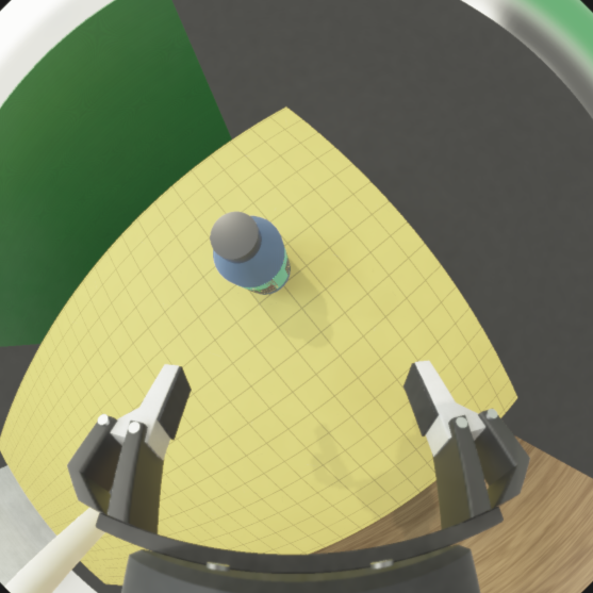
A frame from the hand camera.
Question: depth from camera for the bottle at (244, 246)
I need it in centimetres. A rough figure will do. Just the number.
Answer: 14

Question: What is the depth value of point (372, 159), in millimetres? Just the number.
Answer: 1036

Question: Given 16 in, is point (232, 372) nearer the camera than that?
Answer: yes

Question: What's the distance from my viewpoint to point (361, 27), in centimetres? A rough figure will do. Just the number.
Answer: 113

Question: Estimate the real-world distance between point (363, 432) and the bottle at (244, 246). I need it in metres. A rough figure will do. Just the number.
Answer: 0.23

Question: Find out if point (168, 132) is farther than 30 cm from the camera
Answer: yes

